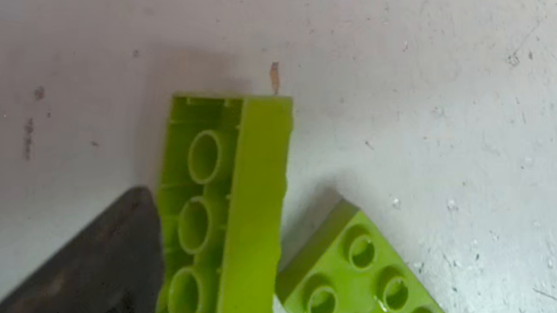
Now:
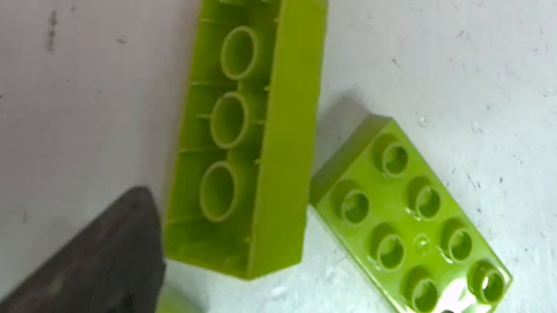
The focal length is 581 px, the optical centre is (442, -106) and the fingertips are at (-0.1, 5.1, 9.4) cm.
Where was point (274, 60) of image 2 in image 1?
[235, 168]
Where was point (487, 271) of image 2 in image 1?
out of view
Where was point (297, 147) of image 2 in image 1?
[259, 252]
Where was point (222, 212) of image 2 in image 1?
out of view
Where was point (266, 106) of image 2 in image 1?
[228, 213]
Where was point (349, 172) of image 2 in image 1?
[318, 266]
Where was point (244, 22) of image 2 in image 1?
[210, 125]
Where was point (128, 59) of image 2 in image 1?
[101, 161]
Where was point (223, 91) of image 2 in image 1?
[190, 195]
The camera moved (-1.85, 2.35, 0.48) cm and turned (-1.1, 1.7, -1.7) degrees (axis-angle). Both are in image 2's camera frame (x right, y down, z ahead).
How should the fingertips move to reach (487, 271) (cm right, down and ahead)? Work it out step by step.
Match in image 1: out of view, so can't triangulate
Depth ~ 17.6 cm
Right of the camera ~ 1.4 cm
Down from the camera ~ 10.7 cm
From the fingertips = (right, down, depth) - fingertips = (1.4, 10.7, 17.6) - (-0.1, 5.1, 9.4) = (1.5, 5.6, 8.2) cm
If I closed now, would that point be between the fingertips? no
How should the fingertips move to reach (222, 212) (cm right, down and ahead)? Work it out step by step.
Match in image 1: out of view, so can't triangulate
Depth ~ 14.8 cm
Right of the camera ~ -5.6 cm
Down from the camera ~ 7.6 cm
From the fingertips = (right, down, depth) - fingertips = (-5.6, 7.6, 14.8) - (-0.1, 5.1, 9.4) = (-5.5, 2.5, 5.4) cm
If I closed now, would that point be between the fingertips? no
